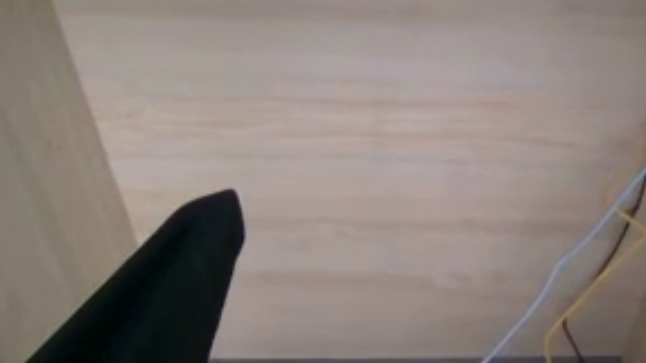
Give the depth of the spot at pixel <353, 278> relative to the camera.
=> 101 cm
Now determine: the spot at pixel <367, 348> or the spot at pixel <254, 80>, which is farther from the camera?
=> the spot at pixel <367, 348>
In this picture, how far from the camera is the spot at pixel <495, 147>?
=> 85 cm
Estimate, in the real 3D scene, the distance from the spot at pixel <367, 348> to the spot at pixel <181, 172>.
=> 40 cm
